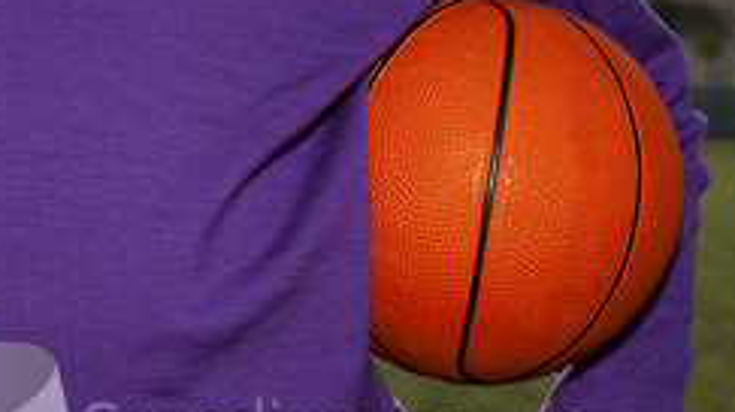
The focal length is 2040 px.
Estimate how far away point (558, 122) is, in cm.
107.4
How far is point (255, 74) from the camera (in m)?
0.955
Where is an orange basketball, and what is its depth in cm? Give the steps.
Location: (512, 192)
Endpoints: (497, 380), (530, 1)
Apparent size = √((530 - 497)² + (380 - 1)²) = 380 px
Physical size ≈ 20.0 cm
Depth = focal length · physical size / apparent size = 2040 · 20.0 / 380 = 107.4 cm
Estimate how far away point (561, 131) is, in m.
1.075
